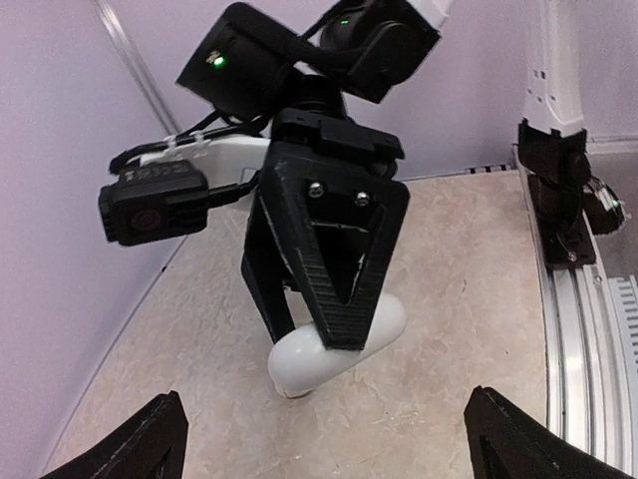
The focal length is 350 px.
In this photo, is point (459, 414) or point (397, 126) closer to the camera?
point (459, 414)

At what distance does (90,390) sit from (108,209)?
0.577 meters

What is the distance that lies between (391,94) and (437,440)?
0.552 m

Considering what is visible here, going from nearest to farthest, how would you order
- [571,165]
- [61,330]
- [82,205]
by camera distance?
[571,165] → [61,330] → [82,205]

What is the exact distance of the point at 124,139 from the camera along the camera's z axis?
68.3 cm

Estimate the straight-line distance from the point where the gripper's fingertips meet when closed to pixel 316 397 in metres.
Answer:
0.309

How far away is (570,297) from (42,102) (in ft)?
2.978

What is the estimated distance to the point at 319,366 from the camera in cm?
12.6

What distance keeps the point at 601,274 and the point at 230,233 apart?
2.166 ft

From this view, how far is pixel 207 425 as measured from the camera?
392 mm

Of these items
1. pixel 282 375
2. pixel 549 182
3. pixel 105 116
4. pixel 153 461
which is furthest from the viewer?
pixel 105 116

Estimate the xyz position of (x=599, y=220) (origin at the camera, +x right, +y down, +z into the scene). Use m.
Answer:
(0.390, -0.028, 0.384)

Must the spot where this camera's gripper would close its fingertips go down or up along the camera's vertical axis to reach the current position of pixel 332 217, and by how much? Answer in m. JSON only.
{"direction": "up", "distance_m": 0.061}

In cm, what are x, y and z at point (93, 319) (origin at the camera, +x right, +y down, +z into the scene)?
(-45.4, 15.9, 59.3)

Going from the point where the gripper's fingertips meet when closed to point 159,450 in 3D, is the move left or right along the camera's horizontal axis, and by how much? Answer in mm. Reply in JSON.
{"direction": "left", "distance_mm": 45}

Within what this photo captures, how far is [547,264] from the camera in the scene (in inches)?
14.58

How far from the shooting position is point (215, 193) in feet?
0.564

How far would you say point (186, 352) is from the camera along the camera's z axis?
50.6cm

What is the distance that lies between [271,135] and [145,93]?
0.748m

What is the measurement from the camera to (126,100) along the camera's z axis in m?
0.682

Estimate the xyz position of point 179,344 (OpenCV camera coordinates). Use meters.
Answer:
(-0.228, 0.170, 0.526)

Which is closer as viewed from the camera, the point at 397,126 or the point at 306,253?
the point at 306,253

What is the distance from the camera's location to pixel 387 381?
0.359 meters

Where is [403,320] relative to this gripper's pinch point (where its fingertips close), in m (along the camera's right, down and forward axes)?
(0.034, -0.016, 0.052)

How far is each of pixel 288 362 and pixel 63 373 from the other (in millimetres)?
650

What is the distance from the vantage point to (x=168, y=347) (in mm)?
528

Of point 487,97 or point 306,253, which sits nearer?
point 306,253
